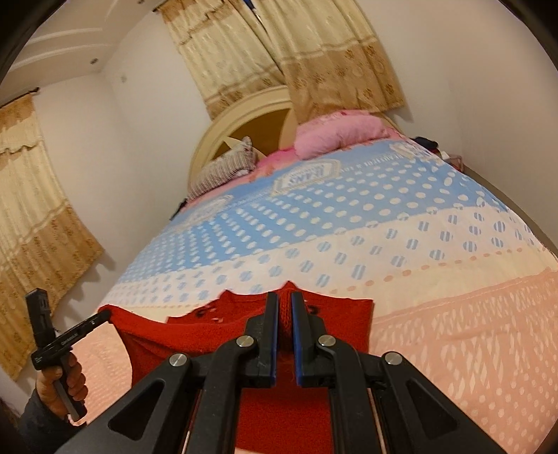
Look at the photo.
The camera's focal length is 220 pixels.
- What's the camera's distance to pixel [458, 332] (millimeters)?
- ~185 mm
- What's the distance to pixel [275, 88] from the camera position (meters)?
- ~1.436 m
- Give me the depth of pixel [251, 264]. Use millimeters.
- ~522 mm
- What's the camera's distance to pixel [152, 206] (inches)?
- ~84.8 in
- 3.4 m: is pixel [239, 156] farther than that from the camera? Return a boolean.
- false
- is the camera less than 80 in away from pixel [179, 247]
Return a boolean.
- true
